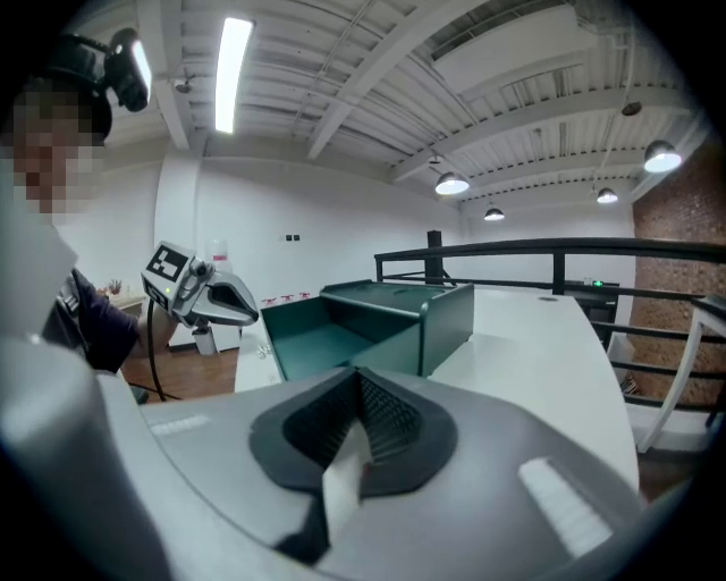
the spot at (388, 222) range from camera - 3101 mm.
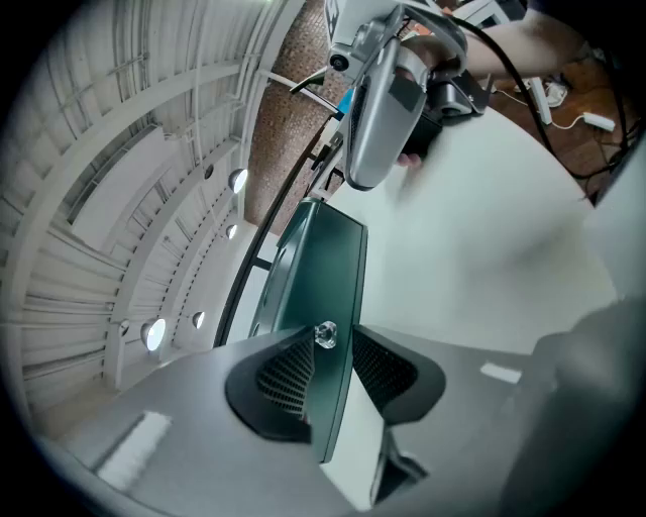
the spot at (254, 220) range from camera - 4714 mm.
